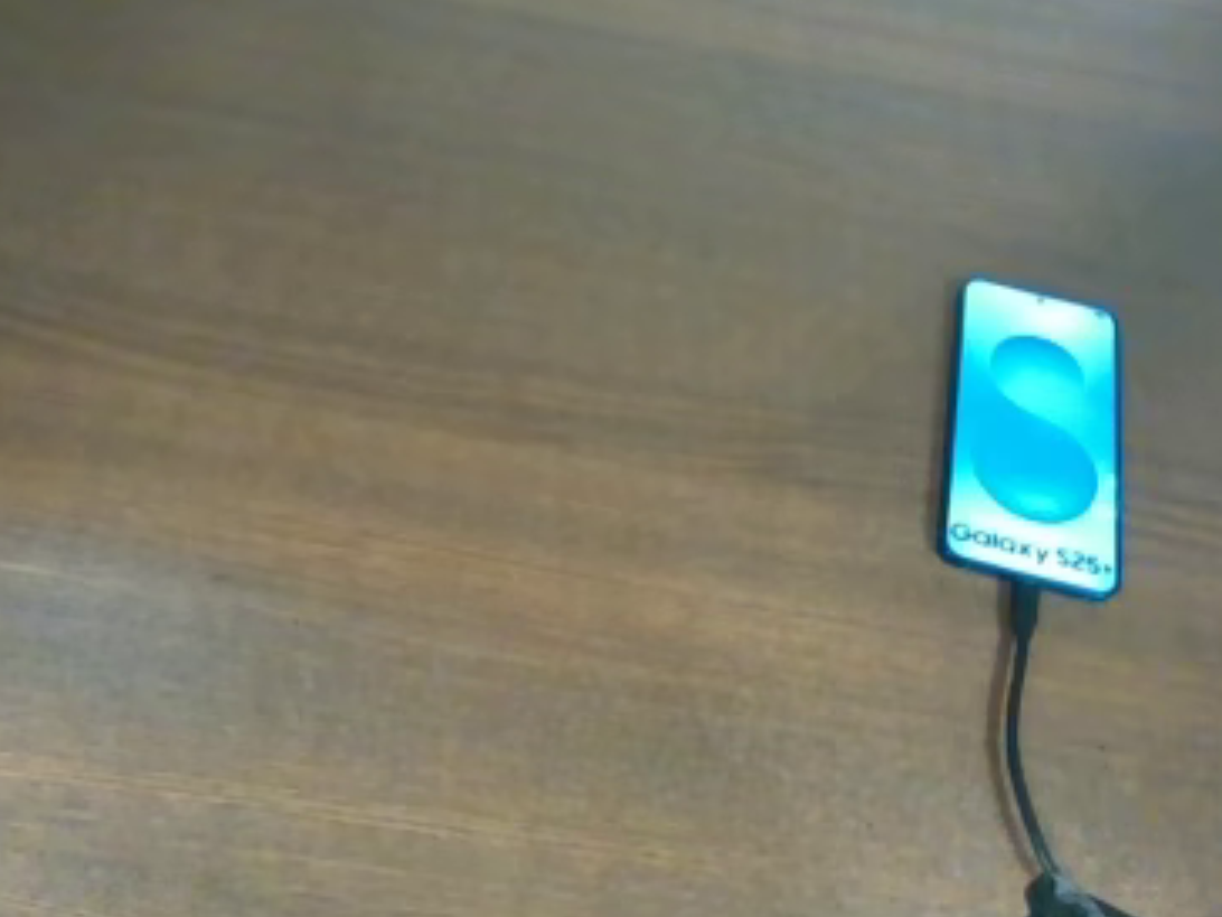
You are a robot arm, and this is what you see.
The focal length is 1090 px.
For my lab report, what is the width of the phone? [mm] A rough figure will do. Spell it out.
Seventy-seven millimetres
